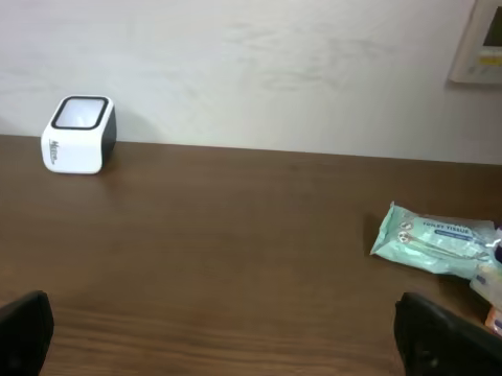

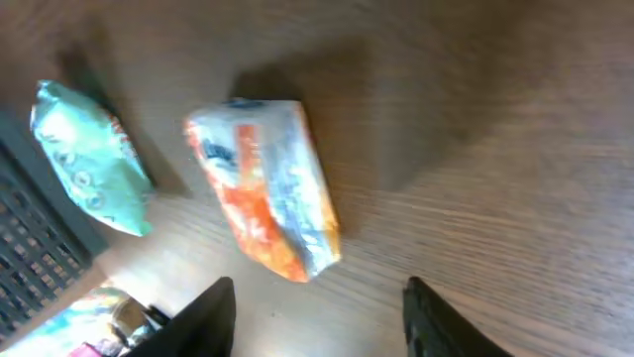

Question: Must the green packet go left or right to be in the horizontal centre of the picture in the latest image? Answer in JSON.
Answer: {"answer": "right"}

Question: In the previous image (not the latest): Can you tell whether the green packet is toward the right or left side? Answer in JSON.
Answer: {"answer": "right"}

